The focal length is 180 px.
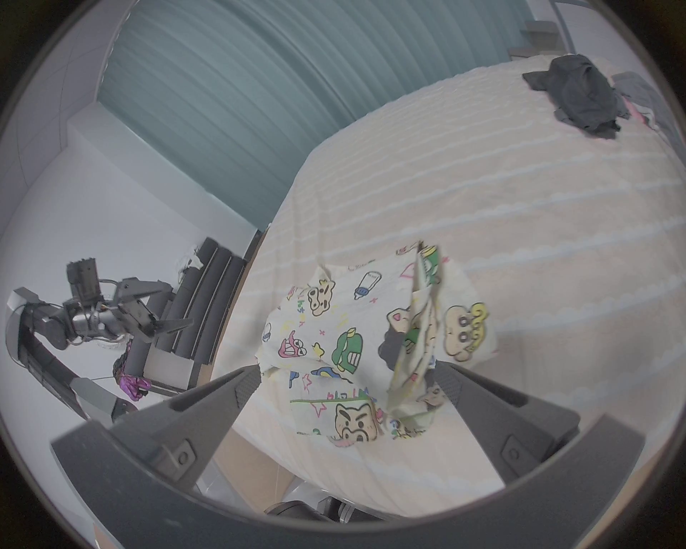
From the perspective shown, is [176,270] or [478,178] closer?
[478,178]

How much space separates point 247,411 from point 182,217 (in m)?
2.049

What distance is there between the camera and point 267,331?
0.915ft

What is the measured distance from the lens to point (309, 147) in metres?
1.357

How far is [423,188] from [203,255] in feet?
6.764

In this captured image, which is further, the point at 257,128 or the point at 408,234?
the point at 257,128

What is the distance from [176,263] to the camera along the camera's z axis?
1461 mm

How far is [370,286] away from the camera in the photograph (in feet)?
0.637

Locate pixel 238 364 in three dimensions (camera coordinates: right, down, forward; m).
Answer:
(-0.247, 0.211, 0.377)

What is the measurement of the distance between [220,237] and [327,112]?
5.379 feet

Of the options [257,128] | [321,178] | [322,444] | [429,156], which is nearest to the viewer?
[322,444]

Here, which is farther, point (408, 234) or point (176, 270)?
point (176, 270)

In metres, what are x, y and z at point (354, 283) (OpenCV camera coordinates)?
(0.013, 0.010, 0.212)

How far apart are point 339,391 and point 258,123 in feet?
5.914

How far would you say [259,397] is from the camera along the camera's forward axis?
283mm

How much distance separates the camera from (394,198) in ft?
1.125

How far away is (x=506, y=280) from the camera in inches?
6.33

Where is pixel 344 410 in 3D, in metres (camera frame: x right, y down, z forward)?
(0.002, 0.128, 0.151)

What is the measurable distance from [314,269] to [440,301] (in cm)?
26.1

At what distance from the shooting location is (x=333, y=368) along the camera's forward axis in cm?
17.9

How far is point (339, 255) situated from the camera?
1.151 feet

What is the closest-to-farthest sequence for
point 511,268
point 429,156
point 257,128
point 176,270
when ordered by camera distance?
1. point 511,268
2. point 429,156
3. point 257,128
4. point 176,270

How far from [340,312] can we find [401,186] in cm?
29.5
